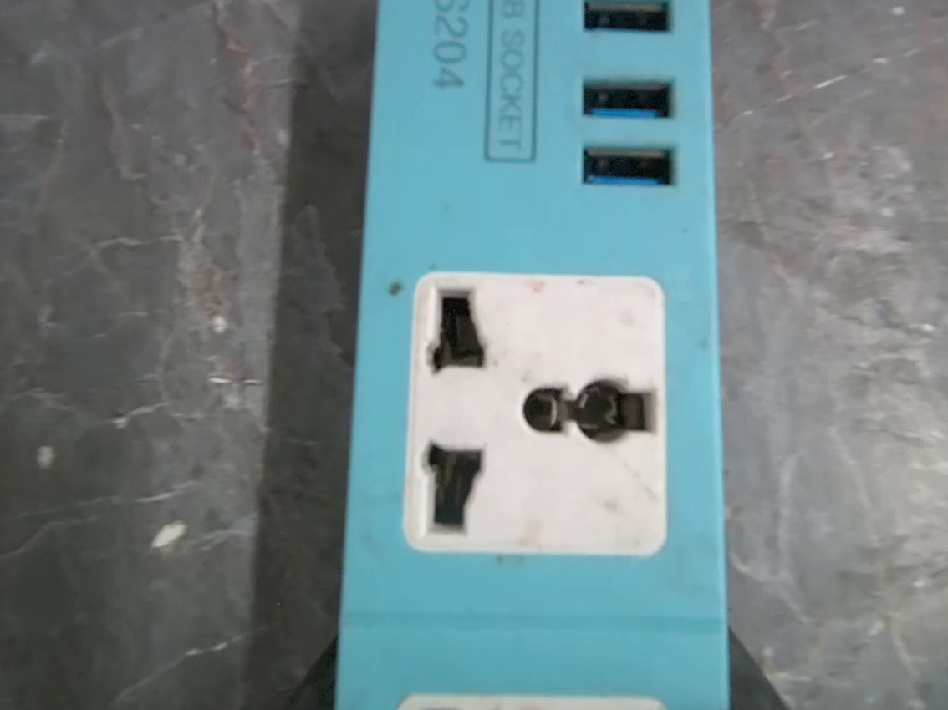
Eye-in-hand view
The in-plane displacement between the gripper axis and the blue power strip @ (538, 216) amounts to 0.0 inches right and 2.7 inches up.
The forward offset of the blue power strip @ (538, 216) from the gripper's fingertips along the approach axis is 0.3 inches.
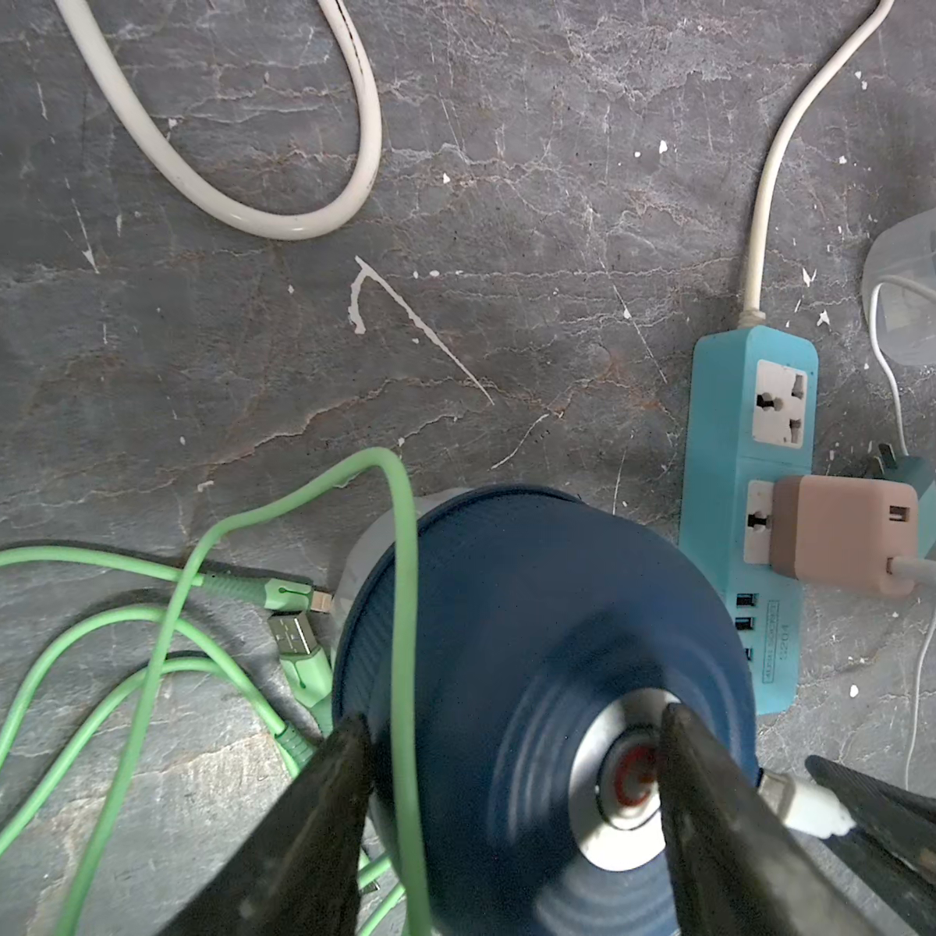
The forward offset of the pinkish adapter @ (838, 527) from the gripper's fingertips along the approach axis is 4.1 inches.
